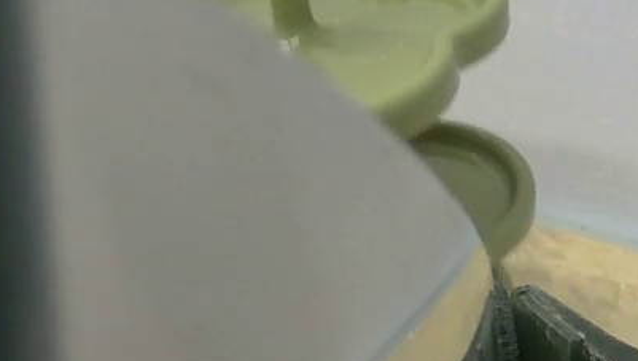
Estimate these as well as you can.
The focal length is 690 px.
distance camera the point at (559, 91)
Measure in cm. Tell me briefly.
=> Roughly 54 centimetres.
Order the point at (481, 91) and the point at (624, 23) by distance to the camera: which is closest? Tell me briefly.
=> the point at (624, 23)
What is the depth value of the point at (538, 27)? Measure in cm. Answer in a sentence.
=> It's roughly 52 centimetres from the lens.
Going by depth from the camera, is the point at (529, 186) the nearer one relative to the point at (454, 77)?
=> no
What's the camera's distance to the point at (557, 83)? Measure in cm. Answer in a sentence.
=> I'd estimate 53 centimetres.
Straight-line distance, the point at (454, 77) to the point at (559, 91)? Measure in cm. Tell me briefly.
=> About 29 centimetres, straight-line.
